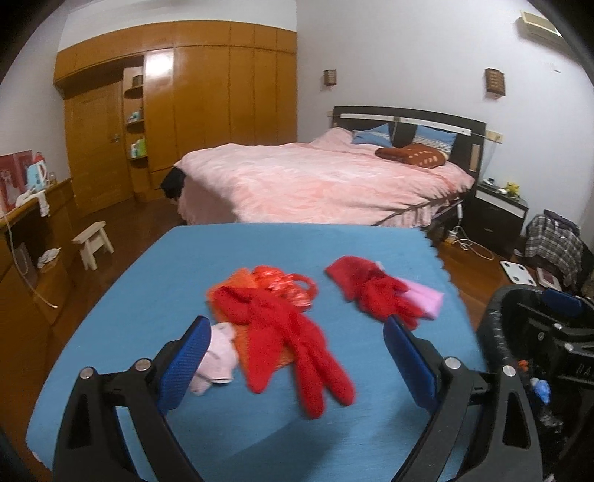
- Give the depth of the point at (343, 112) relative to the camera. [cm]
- 246.6 cm.
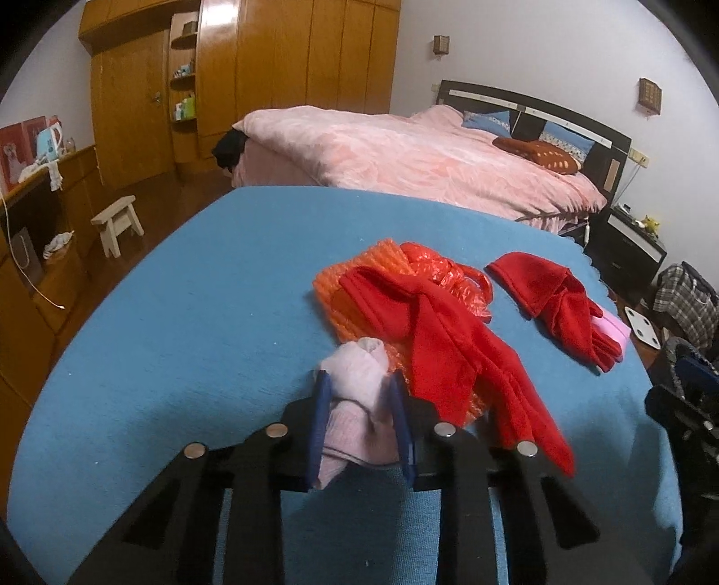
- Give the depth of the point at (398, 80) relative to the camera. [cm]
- 251.0 cm.
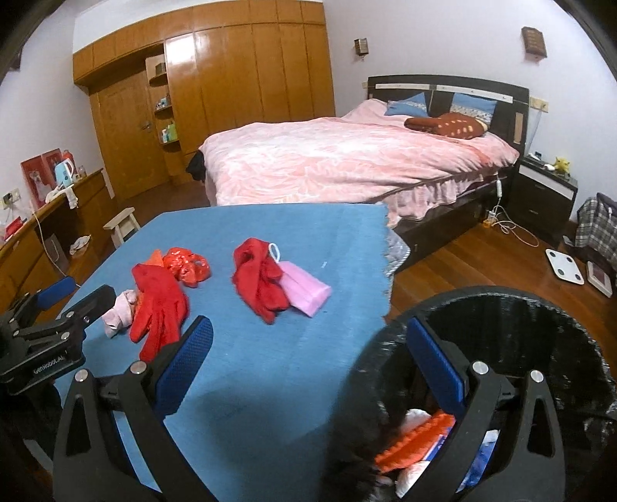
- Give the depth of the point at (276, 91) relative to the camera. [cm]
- 263.6 cm.
